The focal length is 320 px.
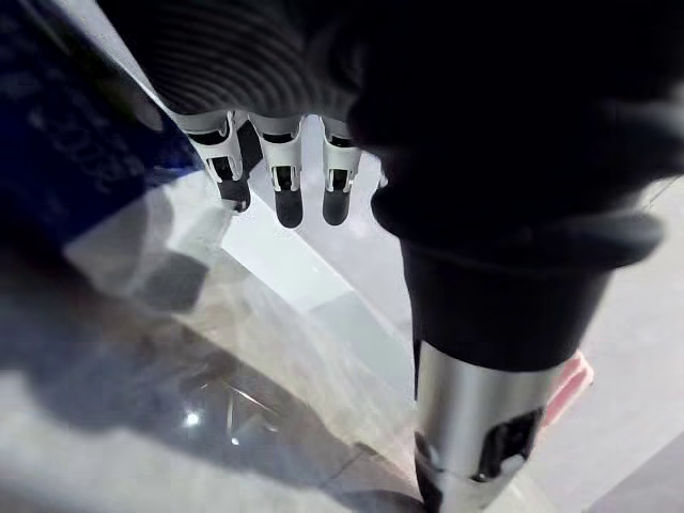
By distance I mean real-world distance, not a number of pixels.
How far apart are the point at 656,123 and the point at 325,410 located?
0.118m

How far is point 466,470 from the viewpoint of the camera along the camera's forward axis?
0.085m

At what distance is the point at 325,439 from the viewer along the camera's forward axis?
0.356 feet

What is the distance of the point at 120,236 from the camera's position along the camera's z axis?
105mm

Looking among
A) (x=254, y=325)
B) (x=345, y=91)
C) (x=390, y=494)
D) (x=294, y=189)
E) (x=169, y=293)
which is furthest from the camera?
(x=294, y=189)

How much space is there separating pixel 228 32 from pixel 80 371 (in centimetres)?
8.2

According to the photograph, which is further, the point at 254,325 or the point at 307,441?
the point at 254,325

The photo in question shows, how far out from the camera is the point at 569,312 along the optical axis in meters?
0.071

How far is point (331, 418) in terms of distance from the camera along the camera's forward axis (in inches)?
4.65

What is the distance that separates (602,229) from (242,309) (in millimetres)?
120

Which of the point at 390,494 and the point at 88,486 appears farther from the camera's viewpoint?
the point at 390,494

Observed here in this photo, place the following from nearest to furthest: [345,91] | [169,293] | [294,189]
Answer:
[345,91] → [169,293] → [294,189]

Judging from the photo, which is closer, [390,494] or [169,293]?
[390,494]

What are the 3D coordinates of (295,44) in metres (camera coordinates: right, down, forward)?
(-0.011, -0.042, 0.061)

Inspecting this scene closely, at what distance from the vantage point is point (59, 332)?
0.218 ft

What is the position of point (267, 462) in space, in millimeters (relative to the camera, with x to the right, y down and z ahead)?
(-22, 51, 83)

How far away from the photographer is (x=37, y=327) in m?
0.047

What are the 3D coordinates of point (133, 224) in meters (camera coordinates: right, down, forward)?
(-0.076, -0.014, 0.112)

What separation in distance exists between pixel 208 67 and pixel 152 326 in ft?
0.231

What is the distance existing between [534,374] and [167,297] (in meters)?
0.110

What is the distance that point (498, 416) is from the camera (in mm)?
83

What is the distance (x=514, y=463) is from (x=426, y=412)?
1.04 inches

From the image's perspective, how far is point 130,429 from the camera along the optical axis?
2.85 inches
